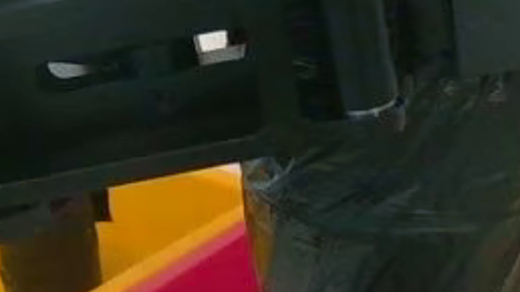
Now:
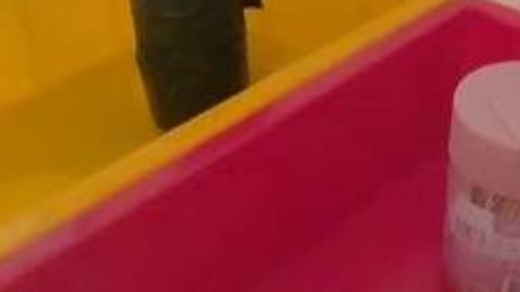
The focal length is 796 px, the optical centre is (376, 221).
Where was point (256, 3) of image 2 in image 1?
[107, 217]
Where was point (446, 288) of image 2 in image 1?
out of view
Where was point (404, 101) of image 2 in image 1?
[236, 287]
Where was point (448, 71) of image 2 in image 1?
hidden
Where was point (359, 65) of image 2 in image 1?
[195, 260]
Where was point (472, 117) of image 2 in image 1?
out of view
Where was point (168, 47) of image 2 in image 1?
[29, 257]
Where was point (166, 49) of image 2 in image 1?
[27, 259]
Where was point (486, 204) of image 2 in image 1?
out of view
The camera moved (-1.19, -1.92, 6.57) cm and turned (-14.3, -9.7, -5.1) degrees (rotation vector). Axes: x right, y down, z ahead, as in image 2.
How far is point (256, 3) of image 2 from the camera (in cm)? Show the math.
In image 1: (107, 217)
Lens distortion: small
Corrected for the turn = (107, 217) rotated by (14.3, 9.7, 5.1) degrees = (254, 0)
Shift in y = 0 - 3 = -3 px, too small to triangulate
Depth by eye ≈ 34.2 cm
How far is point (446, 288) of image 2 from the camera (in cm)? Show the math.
In image 1: out of view, so can't triangulate
Depth by eye ≈ 30.0 cm
